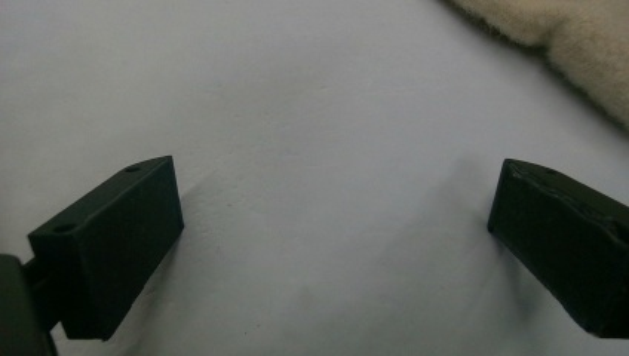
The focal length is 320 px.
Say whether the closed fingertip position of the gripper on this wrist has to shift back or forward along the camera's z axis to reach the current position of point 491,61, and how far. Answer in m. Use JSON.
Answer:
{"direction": "forward", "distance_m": 0.020}

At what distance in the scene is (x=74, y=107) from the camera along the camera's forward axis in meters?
0.11

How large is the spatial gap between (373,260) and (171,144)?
0.247 feet

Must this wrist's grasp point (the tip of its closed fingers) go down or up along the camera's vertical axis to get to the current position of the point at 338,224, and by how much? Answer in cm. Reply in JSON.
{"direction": "down", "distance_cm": 1.9}

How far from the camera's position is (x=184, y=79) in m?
0.12

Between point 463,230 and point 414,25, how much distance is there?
0.09m

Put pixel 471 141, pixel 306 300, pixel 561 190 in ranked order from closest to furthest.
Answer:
pixel 561 190, pixel 306 300, pixel 471 141

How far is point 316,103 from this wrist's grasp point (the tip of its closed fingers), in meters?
0.02

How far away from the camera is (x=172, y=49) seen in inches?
4.90

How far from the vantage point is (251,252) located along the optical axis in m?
0.09

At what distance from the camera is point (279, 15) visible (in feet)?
0.44

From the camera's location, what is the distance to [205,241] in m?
0.10

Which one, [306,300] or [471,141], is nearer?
[306,300]

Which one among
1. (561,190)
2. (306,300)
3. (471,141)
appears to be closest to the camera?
(561,190)

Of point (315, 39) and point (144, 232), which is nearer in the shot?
point (144, 232)

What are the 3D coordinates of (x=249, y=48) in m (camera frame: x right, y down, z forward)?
(-0.025, -0.051, 0.126)

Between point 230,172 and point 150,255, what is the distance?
38 mm

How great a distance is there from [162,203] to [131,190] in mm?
11

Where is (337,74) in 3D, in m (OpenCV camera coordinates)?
(0.009, -0.039, 0.122)

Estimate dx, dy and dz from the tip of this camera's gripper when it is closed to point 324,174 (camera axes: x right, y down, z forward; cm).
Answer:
(-0.2, 0.3, -0.3)

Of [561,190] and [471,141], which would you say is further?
[471,141]

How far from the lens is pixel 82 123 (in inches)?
4.33

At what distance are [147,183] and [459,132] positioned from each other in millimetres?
99

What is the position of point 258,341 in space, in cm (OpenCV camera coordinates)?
(-1.5, 4.3, 8.4)

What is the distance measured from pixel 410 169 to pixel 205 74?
0.268 feet

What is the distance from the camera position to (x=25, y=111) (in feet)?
0.37

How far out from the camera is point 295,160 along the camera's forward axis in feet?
0.35
